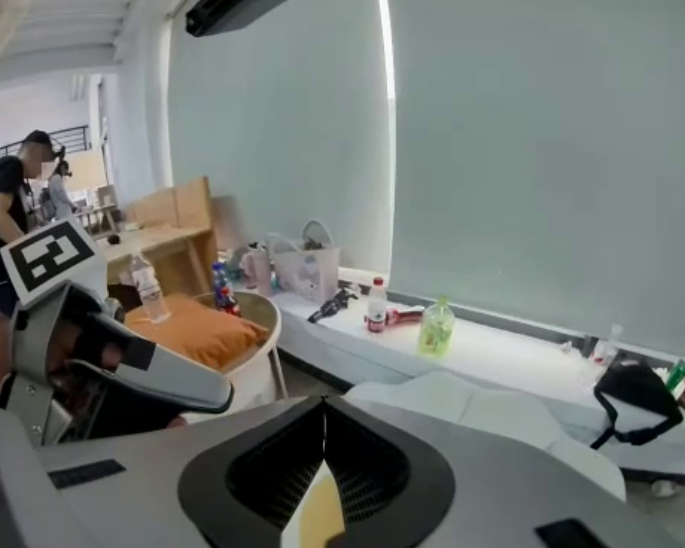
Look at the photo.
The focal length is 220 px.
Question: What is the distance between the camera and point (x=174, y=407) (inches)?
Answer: 3.8 in

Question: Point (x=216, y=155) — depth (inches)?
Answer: 41.7 in

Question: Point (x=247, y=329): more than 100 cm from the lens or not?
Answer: No

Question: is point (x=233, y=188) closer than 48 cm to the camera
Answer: No

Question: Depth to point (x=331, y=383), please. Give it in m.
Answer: 0.935 m

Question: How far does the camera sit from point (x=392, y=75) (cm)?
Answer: 55.7 cm

